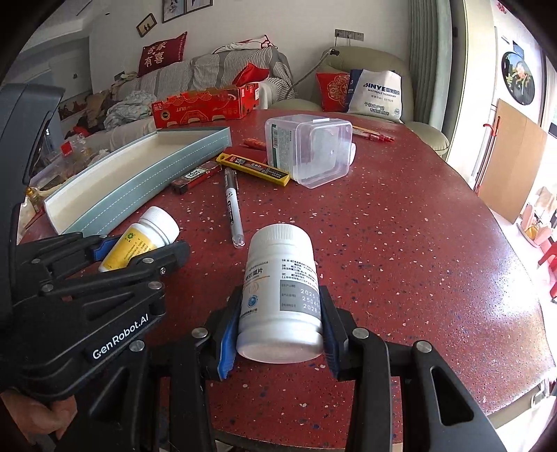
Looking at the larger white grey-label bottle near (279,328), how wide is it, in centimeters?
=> 3.5
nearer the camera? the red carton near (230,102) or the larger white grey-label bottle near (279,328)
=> larger white grey-label bottle
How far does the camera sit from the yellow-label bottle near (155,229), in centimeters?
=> 12.8
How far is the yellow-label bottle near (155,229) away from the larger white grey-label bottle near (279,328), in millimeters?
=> 106
